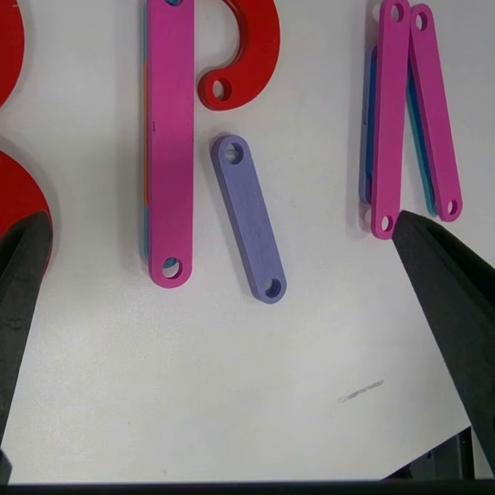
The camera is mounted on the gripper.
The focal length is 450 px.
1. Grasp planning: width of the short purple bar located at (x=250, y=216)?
2.0cm
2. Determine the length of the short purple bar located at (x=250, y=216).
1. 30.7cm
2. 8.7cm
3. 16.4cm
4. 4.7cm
2.
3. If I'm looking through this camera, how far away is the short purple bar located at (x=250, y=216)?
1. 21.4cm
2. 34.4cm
1.
